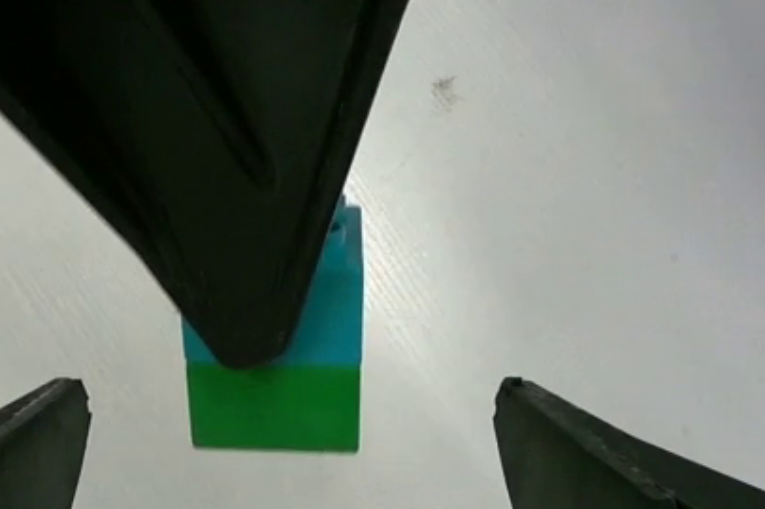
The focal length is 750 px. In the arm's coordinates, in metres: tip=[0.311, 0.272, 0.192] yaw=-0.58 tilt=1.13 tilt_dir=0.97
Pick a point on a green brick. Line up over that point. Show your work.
Green brick: at (276, 408)
Where the gripper would land: (287, 394)
Error right in the picture ≈ -0.003 m
Error up in the picture ≈ -0.004 m
Picture right, in the arm's axes = (cos(yaw), sin(yaw)) = (cos(-0.58), sin(-0.58)) = (0.836, -0.548)
Picture up, in the arm's axes = (-sin(yaw), cos(yaw)) = (0.548, 0.836)
Move = error right × picture right + error up × picture up = -0.003 × (0.836, -0.548) + (-0.004) × (0.548, 0.836) = (-0.005, -0.002) m
Goal = tip + move = (0.311, 0.272) + (-0.005, -0.002) = (0.306, 0.270) m
Distance to move = √((-0.005)² + (-0.002)²) = 0.005 m
Already lined up (within 0.02 m)? 0.005 < 0.02, so yes
